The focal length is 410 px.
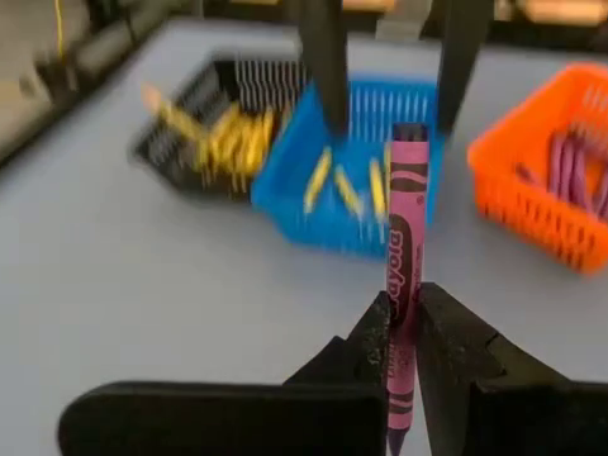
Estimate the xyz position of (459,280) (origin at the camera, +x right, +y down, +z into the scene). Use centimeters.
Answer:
(10.5, 3.5, 26.7)

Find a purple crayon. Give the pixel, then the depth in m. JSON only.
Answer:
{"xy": [403, 228], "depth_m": 0.093}

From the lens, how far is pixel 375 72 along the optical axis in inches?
16.63

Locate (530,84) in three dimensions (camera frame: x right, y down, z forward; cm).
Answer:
(22.0, -14.1, 37.9)

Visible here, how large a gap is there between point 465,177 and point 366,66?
182 millimetres

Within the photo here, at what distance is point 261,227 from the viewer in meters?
0.323

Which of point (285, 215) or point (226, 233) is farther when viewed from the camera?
point (226, 233)

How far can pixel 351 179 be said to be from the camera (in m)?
0.338

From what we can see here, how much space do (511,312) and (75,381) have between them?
0.900 ft

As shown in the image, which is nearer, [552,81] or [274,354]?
[274,354]

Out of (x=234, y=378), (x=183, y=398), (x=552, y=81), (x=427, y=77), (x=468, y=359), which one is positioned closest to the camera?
(x=183, y=398)

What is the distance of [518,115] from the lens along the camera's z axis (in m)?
0.277

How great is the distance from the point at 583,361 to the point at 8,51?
10.549ft

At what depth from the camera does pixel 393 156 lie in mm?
92

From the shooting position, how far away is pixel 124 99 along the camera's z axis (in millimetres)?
463

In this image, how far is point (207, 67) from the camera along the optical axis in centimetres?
38.8

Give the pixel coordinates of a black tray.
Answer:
[212, 127]

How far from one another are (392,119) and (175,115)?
0.177 m

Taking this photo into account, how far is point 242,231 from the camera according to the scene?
12.71 inches
